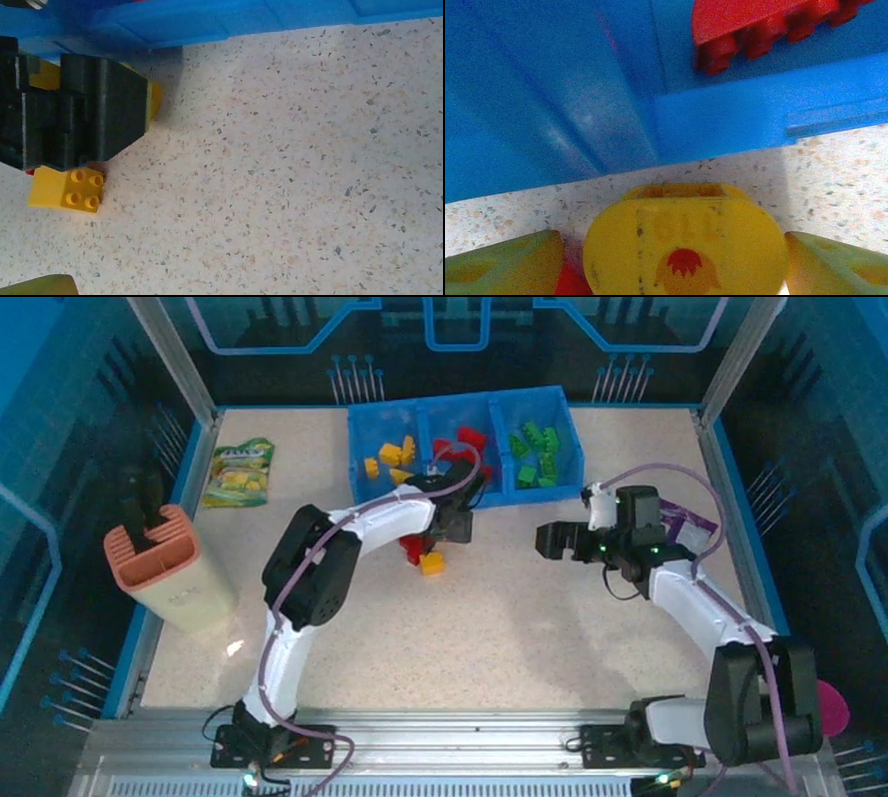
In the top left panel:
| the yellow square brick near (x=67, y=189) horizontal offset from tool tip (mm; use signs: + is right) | -141 |
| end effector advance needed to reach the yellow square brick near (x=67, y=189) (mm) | 163 |
